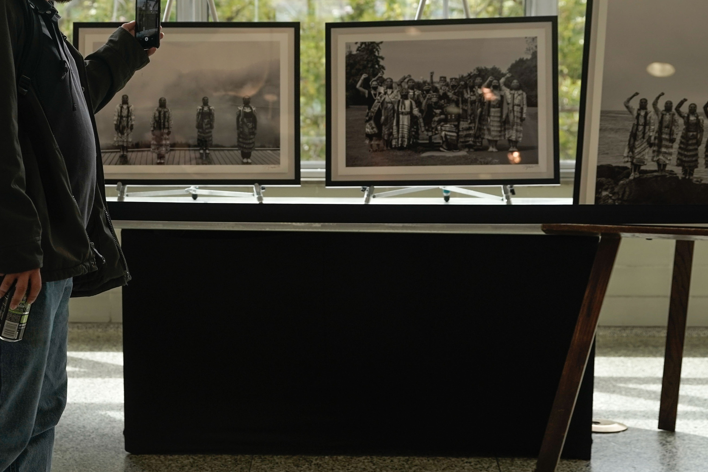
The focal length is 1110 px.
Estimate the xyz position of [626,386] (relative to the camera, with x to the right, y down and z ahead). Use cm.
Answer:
(103, 57, 430)

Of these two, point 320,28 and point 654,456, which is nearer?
point 654,456

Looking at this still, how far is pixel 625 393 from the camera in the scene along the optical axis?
13.7 ft

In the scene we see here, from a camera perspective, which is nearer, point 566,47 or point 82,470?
point 82,470

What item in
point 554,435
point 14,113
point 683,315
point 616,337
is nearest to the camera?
point 14,113

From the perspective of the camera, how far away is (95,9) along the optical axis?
5.24m

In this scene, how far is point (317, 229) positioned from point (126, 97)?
0.72m

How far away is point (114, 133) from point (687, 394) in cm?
230

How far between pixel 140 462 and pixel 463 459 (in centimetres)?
93

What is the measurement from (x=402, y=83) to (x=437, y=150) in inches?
8.6

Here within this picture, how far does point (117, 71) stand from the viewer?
2345 millimetres

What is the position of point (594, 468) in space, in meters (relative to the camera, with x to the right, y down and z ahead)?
(0.68, 0.66, 3.23)

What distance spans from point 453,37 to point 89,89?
1301 millimetres

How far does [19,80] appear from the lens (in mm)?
1893

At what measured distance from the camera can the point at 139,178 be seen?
329 centimetres

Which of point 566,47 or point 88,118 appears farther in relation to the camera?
point 566,47

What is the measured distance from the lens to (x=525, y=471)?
315 cm

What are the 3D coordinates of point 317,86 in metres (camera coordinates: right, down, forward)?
(-0.18, -0.71, 5.30)

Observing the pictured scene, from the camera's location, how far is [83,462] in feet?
10.5

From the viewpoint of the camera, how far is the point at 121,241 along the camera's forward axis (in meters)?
3.25

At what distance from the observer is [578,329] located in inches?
118

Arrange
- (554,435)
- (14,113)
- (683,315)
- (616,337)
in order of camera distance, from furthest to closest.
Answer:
(616,337) → (683,315) → (554,435) → (14,113)

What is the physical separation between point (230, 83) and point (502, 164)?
2.76 feet
